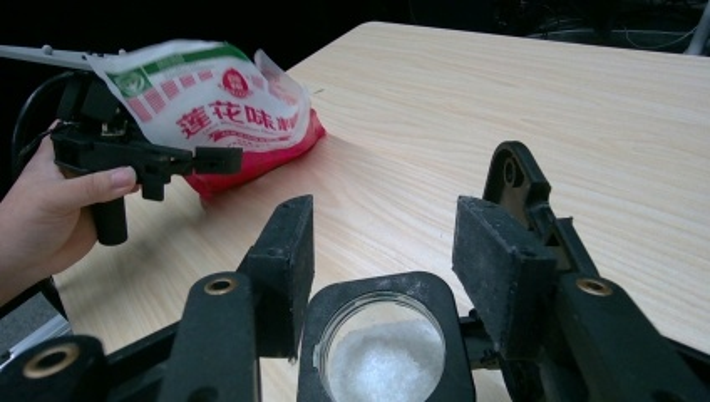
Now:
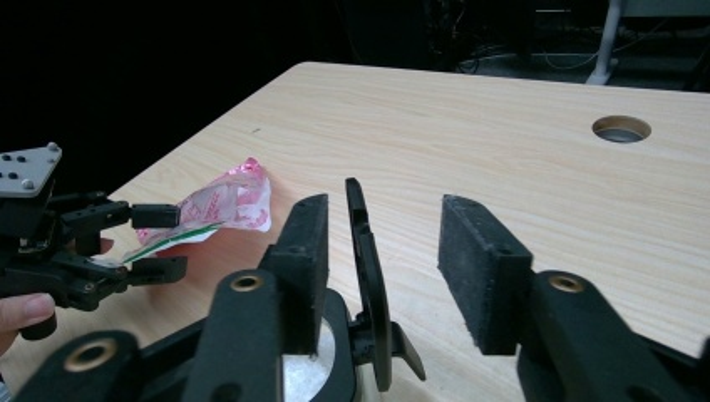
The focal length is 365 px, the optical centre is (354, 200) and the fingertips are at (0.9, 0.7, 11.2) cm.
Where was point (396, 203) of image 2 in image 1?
[478, 180]
